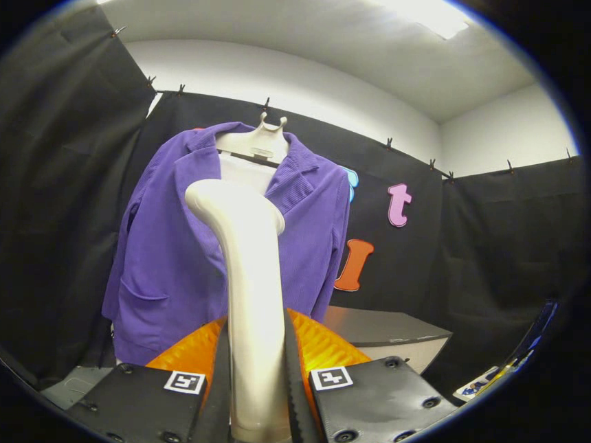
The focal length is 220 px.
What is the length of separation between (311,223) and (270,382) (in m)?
0.359

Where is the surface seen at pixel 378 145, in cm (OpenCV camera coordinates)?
(54.8, -54.8, 131.0)

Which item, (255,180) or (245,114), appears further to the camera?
(245,114)

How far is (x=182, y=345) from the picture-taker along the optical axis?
0.275 feet

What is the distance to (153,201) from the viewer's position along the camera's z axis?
355mm

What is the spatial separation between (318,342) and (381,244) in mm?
1161

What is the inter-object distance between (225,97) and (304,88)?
3.496 ft

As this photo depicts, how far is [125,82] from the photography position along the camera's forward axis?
717mm

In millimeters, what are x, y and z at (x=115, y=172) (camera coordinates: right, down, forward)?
(-938, -311, 883)

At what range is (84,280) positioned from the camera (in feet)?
2.201

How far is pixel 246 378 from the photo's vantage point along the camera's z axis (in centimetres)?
7.8

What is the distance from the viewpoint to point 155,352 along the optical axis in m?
0.280

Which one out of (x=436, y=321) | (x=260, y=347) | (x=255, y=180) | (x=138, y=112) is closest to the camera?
(x=260, y=347)

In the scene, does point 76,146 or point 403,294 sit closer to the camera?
point 76,146

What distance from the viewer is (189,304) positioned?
12.93 inches

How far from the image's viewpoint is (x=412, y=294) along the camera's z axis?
1156 mm

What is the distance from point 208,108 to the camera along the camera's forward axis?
1.188 m

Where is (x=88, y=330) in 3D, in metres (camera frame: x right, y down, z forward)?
(-1.066, 0.686, 0.667)

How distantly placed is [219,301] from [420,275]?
1.252 m

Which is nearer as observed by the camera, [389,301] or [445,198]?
[389,301]

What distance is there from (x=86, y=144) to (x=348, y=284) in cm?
149.0

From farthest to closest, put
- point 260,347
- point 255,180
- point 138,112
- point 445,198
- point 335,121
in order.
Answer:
point 335,121 > point 445,198 > point 138,112 > point 255,180 > point 260,347

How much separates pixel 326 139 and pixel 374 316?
108.0 cm
